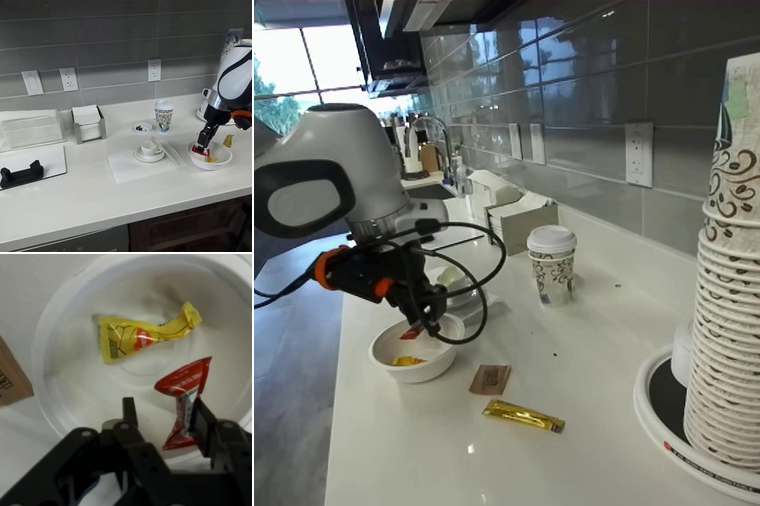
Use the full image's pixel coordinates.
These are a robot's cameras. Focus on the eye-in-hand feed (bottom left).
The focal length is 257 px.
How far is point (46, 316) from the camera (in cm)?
13.5
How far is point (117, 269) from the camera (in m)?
0.125
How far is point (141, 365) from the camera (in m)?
0.212
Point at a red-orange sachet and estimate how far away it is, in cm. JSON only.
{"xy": [183, 383], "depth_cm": 15.2}
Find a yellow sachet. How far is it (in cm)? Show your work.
Position in the image: (132, 338)
Endpoints: (99, 341), (199, 323)
Span in the image = √((199 − 99)² + (341 − 323)²) = 102 px
Physical span ≈ 7.0 cm
Distance = focal length × physical span / span in the image = 257 × 7.0 / 102 = 17.6 cm
